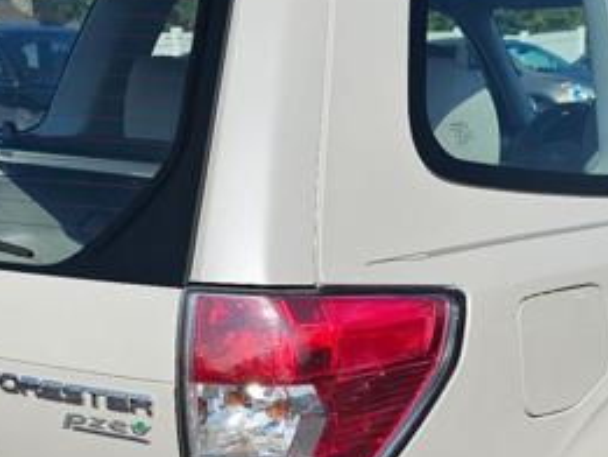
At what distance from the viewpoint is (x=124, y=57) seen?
2031 millimetres

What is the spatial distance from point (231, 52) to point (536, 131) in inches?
25.6

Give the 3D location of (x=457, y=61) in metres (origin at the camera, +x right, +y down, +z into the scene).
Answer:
(0.26, -0.27, 1.92)

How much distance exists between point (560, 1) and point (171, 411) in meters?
1.15

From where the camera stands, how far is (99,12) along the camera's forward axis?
81.8 inches

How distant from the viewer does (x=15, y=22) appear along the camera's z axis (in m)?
2.33

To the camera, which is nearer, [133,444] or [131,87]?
[133,444]

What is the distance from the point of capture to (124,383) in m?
1.56

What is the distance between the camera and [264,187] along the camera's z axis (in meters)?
1.55

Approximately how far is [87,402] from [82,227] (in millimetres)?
266

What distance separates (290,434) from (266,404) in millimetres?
52

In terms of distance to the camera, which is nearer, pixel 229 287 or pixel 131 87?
pixel 229 287

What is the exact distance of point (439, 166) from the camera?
5.66 ft

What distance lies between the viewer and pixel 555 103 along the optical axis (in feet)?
6.98

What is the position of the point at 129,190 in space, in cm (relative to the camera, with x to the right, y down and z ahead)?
(-26, -5, 171)

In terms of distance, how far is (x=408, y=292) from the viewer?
160cm

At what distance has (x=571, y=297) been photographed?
1790mm

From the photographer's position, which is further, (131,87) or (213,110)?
(131,87)

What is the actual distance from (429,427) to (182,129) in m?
0.55

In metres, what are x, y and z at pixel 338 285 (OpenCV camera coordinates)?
(0.05, 0.08, 1.55)

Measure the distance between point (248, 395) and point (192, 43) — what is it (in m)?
0.54
